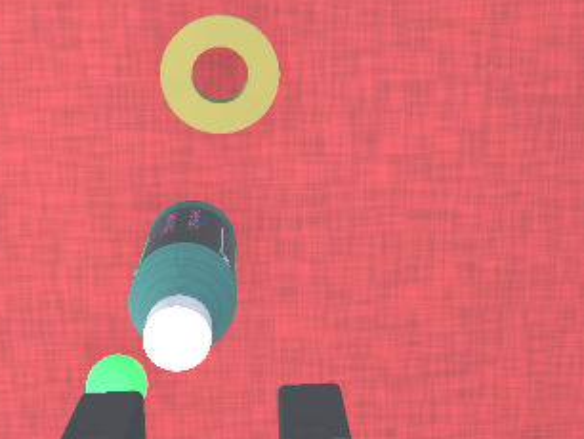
Projected onto the approach axis, the distance from the fingertips to the point at 479,182 comes to 36 cm.
From the hand's current position, the roll of tape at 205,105 is to the left.
The TCP must translate sideways to align with the ball, by 8 cm to the left.
The depth of the ball is 46 cm.
Measured against the claw, the bottle lies left.
My fingers reach the point at 562,119 once I move 19 cm to the right, 0 cm up and 36 cm forward.
To bring the tool in line with the point at 554,361, nudge it right.
The arm's lateral step to align the jaws with the point at 479,182 is 14 cm to the right.
